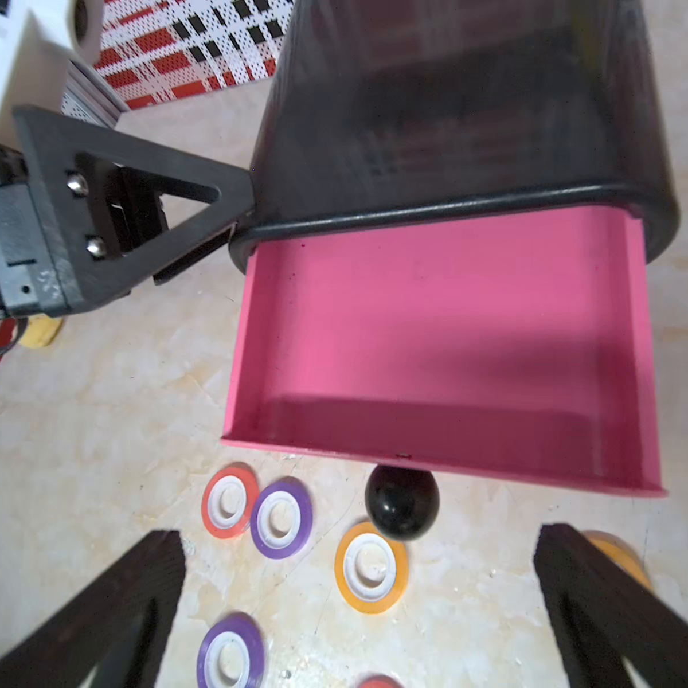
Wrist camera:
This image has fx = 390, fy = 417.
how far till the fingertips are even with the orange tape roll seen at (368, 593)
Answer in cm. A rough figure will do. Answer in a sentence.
Along where the gripper points, the separation between its tips and the orange tape roll seen at (368, 593) is 11 centimetres.
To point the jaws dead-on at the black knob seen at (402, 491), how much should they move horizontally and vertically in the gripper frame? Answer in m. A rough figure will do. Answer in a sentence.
The in-plane displacement from the gripper axis to the black knob seen at (402, 491) amounts to 0.02 metres to the right and 0.03 metres down.
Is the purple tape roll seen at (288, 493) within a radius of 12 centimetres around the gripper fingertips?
No.
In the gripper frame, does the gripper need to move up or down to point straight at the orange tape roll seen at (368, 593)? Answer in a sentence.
To aim directly at the orange tape roll seen at (368, 593), the end effector must shift, in its own frame, down.
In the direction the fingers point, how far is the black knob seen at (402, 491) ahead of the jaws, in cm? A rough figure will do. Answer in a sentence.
The gripper's remaining advance to be level with the black knob seen at (402, 491) is 5 centimetres.
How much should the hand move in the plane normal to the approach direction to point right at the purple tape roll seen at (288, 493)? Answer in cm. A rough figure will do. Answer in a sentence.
The alignment correction needed for the purple tape roll seen at (288, 493) in the tool frame is 6 centimetres to the left and 16 centimetres down.
